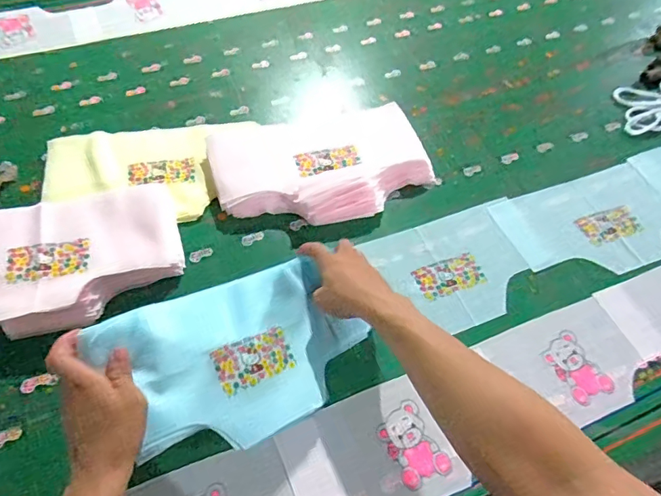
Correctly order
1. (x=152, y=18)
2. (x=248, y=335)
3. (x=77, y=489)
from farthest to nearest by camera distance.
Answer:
(x=152, y=18)
(x=248, y=335)
(x=77, y=489)

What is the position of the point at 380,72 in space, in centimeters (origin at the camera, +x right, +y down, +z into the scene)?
(9.2, -32.5, 88.1)

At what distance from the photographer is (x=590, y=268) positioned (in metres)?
0.71

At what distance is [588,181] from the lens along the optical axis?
0.77 meters

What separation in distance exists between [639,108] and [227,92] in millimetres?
745

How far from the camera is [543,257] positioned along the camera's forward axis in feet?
2.32

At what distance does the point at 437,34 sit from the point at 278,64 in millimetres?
338

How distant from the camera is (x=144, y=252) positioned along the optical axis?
597mm

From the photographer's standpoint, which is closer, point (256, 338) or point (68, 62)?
point (256, 338)

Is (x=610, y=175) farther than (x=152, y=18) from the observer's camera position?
No

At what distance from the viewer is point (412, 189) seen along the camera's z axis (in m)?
0.75

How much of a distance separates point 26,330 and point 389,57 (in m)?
0.76

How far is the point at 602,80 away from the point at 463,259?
526 millimetres

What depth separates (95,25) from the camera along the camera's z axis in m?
0.84

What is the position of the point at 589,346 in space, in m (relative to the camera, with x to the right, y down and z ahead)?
(0.339, 0.130, 0.644)

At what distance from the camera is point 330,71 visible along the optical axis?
871mm

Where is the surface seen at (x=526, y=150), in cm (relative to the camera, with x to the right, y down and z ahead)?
(33.1, -16.5, 82.2)

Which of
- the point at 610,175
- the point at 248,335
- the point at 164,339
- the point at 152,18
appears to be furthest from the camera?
the point at 152,18

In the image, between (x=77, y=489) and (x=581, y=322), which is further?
(x=581, y=322)

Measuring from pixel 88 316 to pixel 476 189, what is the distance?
1.989ft

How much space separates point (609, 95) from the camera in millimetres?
919

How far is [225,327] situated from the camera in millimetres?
519

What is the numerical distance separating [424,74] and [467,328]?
1.628ft
